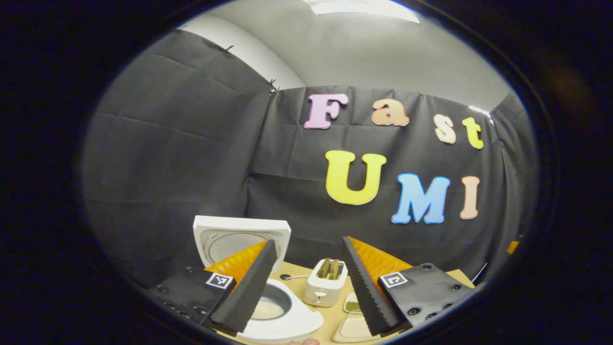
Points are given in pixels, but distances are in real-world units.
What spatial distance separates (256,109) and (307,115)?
395 mm

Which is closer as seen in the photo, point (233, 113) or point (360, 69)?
point (233, 113)

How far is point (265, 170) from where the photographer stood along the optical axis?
98.6 centimetres

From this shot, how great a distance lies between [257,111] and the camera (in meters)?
1.013

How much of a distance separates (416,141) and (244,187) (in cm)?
116.5

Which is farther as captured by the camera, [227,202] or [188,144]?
[227,202]

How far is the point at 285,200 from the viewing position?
3.011 feet

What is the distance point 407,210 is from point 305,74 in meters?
2.472

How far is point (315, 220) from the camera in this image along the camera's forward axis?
0.851 meters

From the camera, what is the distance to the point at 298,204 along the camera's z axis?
893 millimetres

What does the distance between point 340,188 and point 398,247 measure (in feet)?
1.779

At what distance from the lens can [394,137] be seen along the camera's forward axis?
79.2cm

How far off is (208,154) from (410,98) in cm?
137.6

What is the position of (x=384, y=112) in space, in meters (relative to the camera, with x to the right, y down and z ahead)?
(0.501, -0.465, 0.831)

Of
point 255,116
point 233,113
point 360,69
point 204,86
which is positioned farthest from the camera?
point 360,69

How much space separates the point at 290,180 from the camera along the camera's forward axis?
93.0 cm

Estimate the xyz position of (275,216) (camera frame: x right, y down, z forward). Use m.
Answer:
(-0.205, 0.296, 0.916)

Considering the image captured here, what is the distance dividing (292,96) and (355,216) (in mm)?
1074

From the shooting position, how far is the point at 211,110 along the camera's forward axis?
702mm

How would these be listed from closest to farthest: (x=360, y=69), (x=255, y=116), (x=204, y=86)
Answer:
(x=204, y=86)
(x=255, y=116)
(x=360, y=69)

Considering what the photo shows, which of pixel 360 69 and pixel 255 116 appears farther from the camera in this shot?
pixel 360 69

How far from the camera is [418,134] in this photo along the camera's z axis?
0.734 m

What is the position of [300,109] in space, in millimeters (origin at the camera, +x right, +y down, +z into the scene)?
(-52, -543, 1014)
